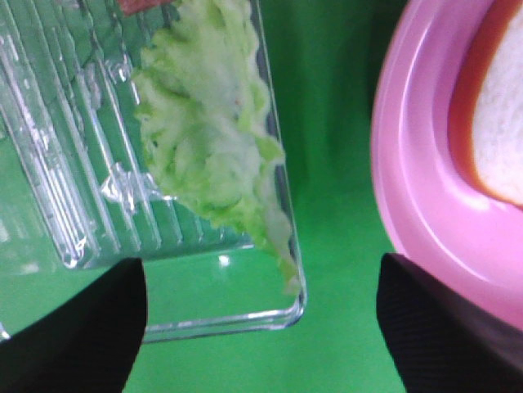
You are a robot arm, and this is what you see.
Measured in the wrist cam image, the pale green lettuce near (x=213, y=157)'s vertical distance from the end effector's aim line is 1.7cm up.
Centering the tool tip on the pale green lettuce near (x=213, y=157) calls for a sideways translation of 2.0cm to the left.
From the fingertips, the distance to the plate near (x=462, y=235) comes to 11.2cm.
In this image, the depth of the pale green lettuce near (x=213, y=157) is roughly 18.1cm.
